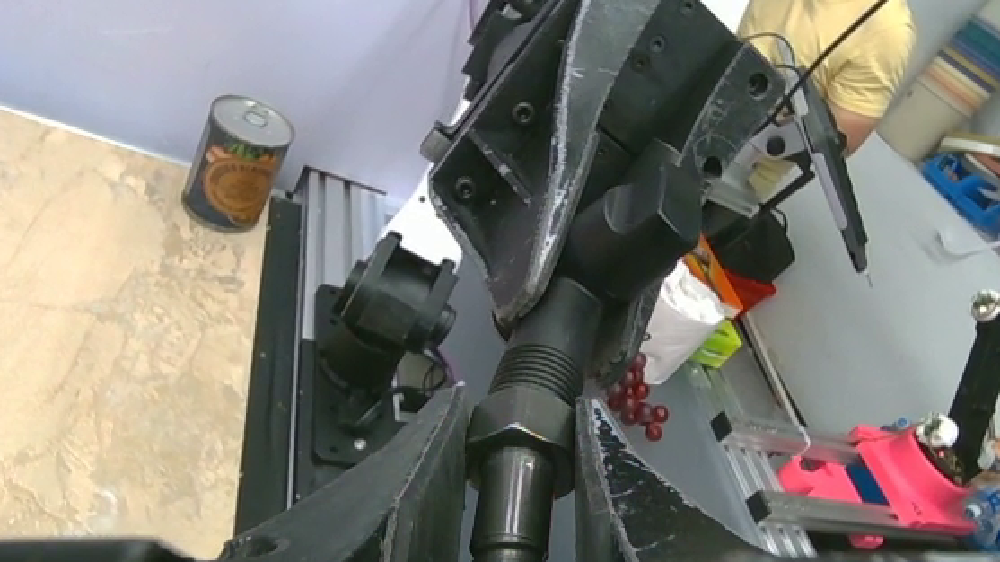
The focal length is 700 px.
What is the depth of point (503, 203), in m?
0.206
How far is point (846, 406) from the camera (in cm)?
252.5
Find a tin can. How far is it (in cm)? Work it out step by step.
Location: (248, 135)
Edges: (216, 229), (258, 102)
Size in pixels = √((258 − 216)² + (229 − 102)²) = 134 px
True size ≈ 12.6 cm
Distance from the camera = focal length × true size ÷ size in pixels = 700 × 12.6 ÷ 134 = 65.8 cm
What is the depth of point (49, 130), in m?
0.646
